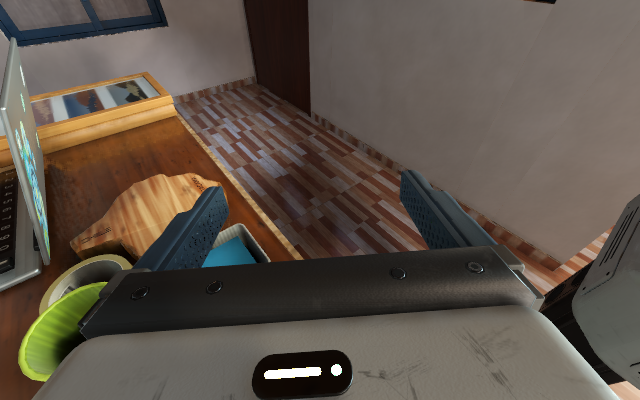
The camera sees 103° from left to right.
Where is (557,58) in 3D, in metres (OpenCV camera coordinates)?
(0.819, -0.488, 0.886)

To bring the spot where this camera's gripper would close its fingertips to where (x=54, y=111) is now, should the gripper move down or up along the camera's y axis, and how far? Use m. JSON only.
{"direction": "up", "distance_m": 0.212}

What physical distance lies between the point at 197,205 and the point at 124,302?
0.08 metres

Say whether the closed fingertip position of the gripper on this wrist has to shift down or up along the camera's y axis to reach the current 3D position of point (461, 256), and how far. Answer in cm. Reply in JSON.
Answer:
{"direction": "down", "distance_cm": 2.1}

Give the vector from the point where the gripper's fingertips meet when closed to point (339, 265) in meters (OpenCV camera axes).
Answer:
(0.010, 0.024, -0.090)

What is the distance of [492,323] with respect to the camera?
55 millimetres

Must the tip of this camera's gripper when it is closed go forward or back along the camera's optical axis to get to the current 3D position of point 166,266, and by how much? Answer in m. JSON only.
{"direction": "back", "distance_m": 0.064}

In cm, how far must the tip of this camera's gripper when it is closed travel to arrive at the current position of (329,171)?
157.7

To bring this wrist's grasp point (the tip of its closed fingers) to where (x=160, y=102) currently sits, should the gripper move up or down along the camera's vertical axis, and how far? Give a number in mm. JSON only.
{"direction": "up", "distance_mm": 251}

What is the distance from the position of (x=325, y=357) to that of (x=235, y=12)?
2.95m

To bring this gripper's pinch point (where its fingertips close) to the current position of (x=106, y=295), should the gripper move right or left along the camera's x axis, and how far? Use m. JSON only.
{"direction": "left", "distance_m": 0.066}

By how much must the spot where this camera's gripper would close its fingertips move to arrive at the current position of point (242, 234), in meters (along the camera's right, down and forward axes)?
(-0.111, 0.057, 0.220)

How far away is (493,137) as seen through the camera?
115.9cm

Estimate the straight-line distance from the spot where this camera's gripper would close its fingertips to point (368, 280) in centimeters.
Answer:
10.0

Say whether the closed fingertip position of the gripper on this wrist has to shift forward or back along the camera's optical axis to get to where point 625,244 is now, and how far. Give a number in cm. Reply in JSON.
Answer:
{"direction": "forward", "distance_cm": 11.3}

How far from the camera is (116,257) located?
0.34m

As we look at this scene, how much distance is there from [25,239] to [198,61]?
244.1 cm

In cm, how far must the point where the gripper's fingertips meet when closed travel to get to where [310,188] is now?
144.9

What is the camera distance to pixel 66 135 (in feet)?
1.95

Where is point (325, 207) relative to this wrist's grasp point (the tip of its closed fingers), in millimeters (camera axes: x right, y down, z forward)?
(37, 49, 1332)
